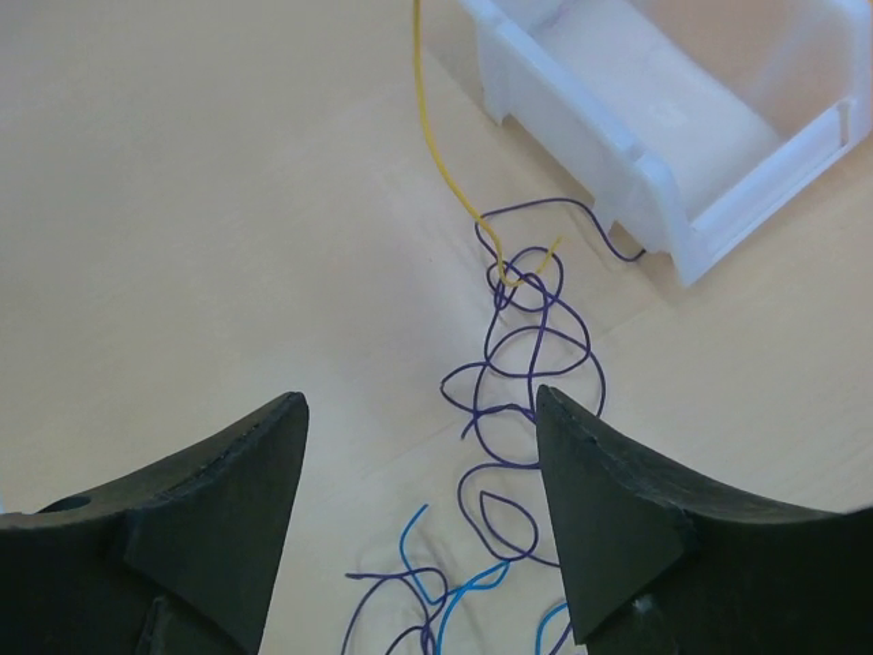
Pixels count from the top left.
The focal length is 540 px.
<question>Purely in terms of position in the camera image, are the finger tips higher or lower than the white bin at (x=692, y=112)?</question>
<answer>Lower.</answer>
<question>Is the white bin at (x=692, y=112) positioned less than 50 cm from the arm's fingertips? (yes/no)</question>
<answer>Yes.</answer>
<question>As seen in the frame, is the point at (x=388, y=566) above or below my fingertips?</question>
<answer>Below.</answer>
